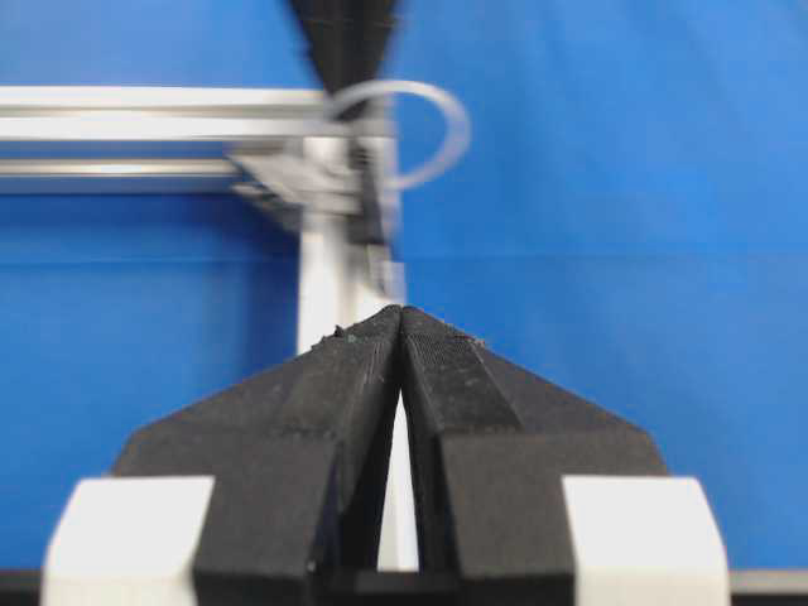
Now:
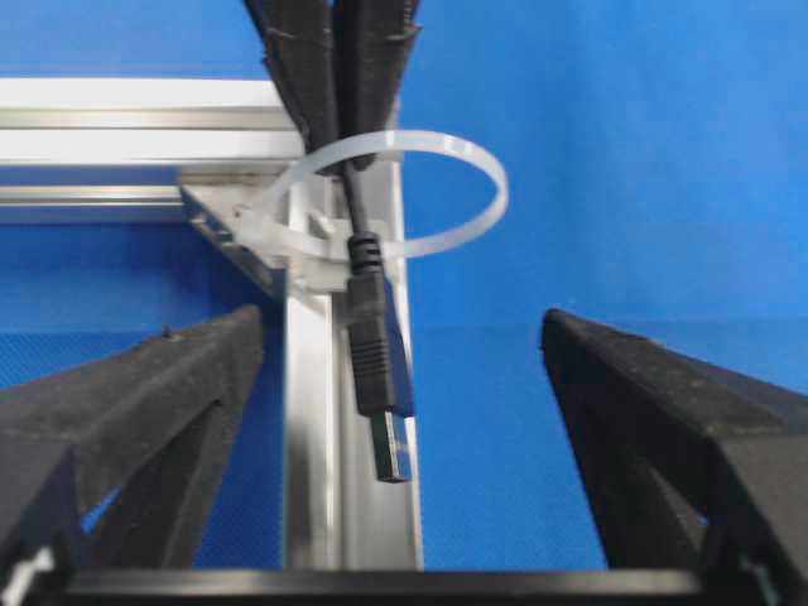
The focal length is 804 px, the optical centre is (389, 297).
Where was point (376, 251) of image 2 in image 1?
[374, 161]
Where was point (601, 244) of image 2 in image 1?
[545, 210]
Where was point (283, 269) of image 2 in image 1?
[306, 208]
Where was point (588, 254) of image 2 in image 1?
[535, 217]
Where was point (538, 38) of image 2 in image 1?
[494, 77]
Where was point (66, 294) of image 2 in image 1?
[140, 241]
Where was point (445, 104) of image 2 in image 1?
[423, 119]
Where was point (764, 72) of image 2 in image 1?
[669, 99]
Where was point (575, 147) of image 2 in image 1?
[523, 147]
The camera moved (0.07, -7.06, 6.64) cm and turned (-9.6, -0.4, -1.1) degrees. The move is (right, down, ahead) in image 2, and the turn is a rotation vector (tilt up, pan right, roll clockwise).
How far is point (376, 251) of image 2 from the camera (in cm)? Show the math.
In image 1: (374, 161)
Lens distortion: small
With the camera's turn undone = (374, 161) rotated by (9.6, 0.4, 1.1) degrees = (383, 17)
Disparity in y = 17 − 251 = -234 px
Pixels from centre = 17 − 297 = -280 px
Depth = (focal length × move down − pixels from centre × move ahead) ÷ disparity = (804 × (-7.06) − (-280) × 6.64) ÷ (-234) = (-5676.24 − (-1859.2)) ÷ (-234) = -3817.04 ÷ (-234) = 16.3 cm
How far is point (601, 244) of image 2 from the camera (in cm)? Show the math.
In image 1: (545, 210)
Lens distortion: small
With the camera's turn undone = (545, 210) rotated by (9.6, 0.4, 1.1) degrees = (559, 73)
Disparity in y = 73 − 244 = -171 px
Pixels from centre = 73 − 297 = -224 px
Depth = (focal length × move down − pixels from centre × move ahead) ÷ disparity = (804 × (-7.06) − (-224) × 6.64) ÷ (-171) = (-5676.24 − (-1487.36)) ÷ (-171) = -4188.88 ÷ (-171) = 24.5 cm
